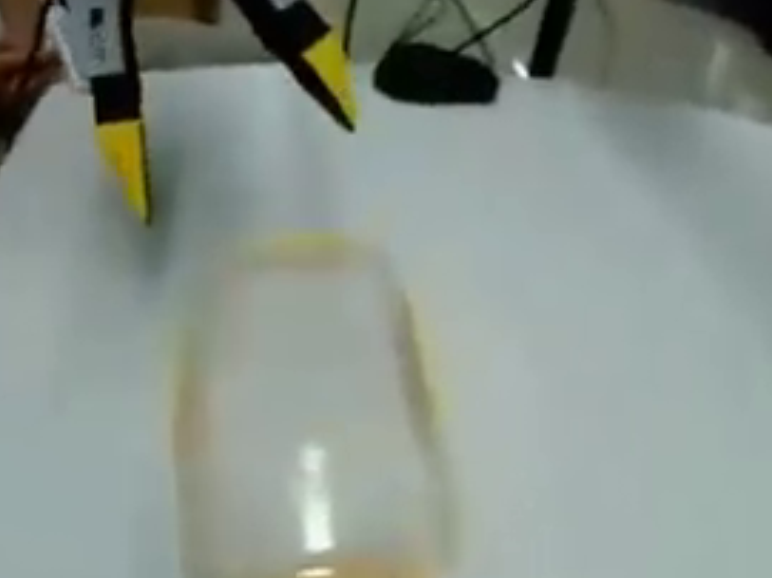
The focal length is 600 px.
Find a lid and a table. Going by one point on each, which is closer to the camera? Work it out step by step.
Lid: pixel (297, 434), depth ≈ 25.0 cm
Table: pixel (767, 343), depth ≈ 31.1 cm
Compare the depths: 25.0 < 31.1
Closer: lid
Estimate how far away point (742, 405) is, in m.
0.281
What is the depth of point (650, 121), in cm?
46.8
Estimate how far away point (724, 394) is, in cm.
28.4
